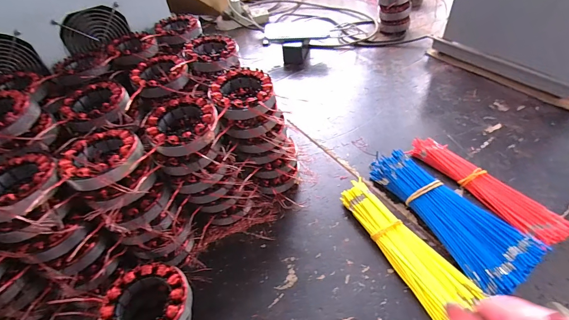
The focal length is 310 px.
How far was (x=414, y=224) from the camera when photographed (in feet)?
1.513

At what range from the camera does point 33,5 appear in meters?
0.636

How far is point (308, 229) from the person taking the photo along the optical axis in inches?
18.63

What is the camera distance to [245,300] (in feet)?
1.339

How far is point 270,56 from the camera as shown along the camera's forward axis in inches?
35.02

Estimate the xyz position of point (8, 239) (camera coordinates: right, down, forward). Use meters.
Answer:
(-0.297, 0.086, 0.336)

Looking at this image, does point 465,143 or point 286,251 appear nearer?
point 286,251

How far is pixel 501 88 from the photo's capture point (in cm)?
68.3

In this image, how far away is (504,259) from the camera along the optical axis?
385 millimetres

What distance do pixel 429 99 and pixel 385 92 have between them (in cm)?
9.3

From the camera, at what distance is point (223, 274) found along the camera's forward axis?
43.6cm

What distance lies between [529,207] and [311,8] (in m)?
0.932

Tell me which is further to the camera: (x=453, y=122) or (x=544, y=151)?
(x=453, y=122)

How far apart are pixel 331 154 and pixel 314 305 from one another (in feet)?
0.890

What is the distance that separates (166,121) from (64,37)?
32.3 centimetres

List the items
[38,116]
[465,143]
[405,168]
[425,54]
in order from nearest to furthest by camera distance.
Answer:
1. [38,116]
2. [405,168]
3. [465,143]
4. [425,54]

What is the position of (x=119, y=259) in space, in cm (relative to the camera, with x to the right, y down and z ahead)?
(-22.2, 13.4, 42.0)

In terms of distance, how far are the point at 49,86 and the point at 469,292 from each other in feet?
2.287

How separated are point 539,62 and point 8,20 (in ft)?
3.435

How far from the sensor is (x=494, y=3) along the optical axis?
2.112ft

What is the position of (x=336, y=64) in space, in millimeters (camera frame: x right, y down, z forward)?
(137, -253, 829)

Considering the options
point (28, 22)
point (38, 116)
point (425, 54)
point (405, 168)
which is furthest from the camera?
point (425, 54)
